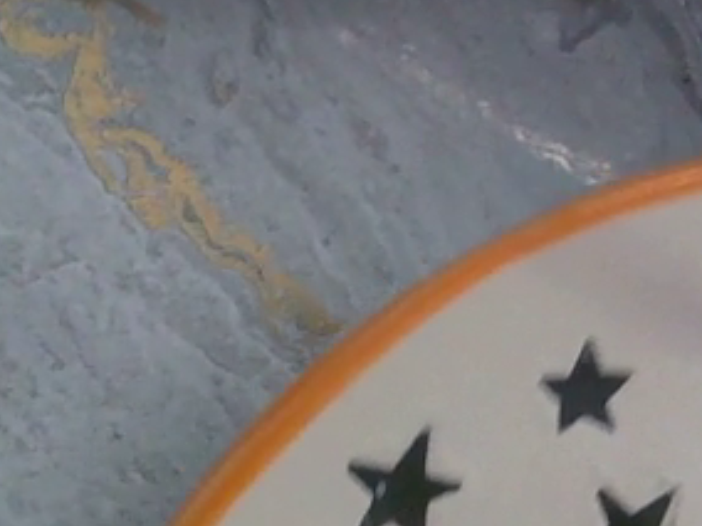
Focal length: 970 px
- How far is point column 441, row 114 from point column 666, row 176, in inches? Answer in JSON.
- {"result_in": 1.8}
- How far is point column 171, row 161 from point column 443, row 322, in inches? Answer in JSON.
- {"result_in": 1.9}
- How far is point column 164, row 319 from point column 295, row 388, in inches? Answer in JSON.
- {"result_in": 1.1}
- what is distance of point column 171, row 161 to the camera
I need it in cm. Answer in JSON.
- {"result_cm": 14.1}
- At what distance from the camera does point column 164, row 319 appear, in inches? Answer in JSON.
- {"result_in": 5.4}
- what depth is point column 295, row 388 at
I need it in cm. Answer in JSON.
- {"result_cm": 11.6}
